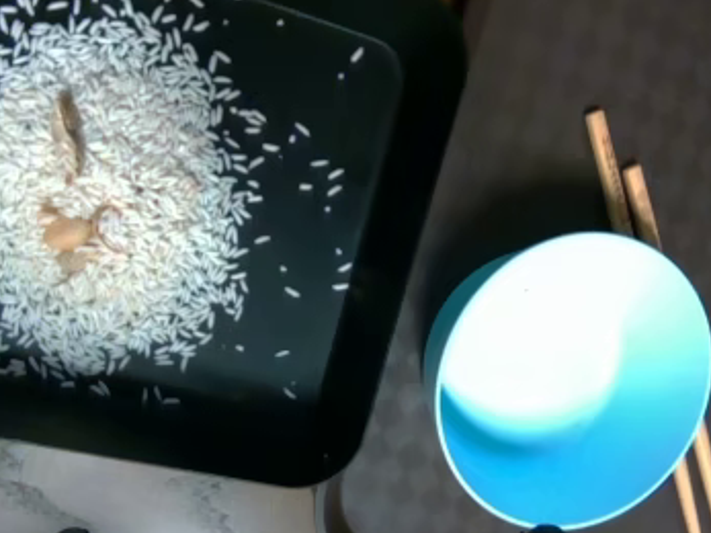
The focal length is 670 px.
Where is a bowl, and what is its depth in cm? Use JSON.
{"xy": [570, 343], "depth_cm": 30.2}
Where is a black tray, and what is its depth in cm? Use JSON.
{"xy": [242, 431], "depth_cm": 28.4}
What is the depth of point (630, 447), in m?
0.289
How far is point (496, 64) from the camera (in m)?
0.278
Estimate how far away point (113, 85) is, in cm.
24.5
